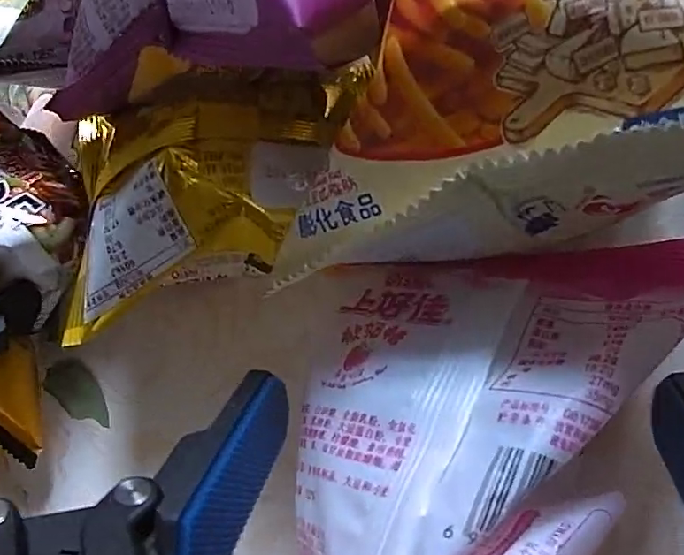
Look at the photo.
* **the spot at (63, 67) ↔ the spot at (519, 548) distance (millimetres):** 212
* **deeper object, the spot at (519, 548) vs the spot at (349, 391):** spot at (349, 391)
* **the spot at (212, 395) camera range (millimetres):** 176
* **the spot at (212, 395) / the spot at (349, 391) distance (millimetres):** 80
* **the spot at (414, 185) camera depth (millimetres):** 101
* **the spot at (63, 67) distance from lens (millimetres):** 180
